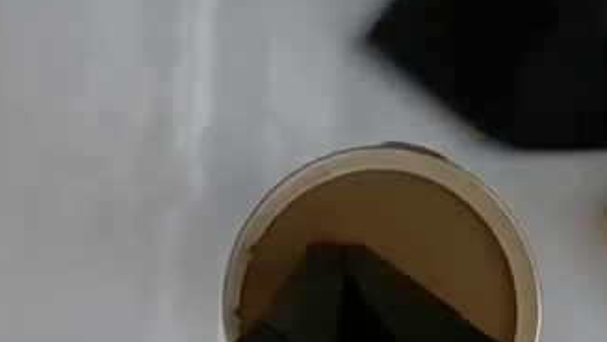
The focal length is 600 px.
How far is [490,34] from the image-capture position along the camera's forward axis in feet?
0.672

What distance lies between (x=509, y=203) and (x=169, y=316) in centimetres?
12.9

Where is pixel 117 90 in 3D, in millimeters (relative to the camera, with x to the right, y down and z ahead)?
(-69, -30, 221)

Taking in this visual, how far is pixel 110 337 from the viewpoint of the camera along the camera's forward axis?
215mm

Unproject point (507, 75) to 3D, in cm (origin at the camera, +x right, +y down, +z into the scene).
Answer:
(7.1, -3.3, 21.1)

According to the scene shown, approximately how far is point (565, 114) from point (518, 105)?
1.6cm

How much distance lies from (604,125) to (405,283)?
158 mm

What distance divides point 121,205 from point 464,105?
0.423ft

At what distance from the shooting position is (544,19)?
20.4cm

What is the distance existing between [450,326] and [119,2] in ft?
0.629

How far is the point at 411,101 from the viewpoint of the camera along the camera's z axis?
221 millimetres

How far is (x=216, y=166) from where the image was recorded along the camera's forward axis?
21.9cm

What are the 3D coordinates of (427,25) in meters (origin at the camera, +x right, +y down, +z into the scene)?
(0.043, -0.050, 0.208)

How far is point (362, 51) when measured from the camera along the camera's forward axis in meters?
0.222

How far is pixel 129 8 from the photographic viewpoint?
0.731ft

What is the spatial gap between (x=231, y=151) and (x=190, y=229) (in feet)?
0.105

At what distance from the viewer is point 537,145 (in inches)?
8.49

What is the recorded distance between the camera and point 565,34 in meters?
0.208
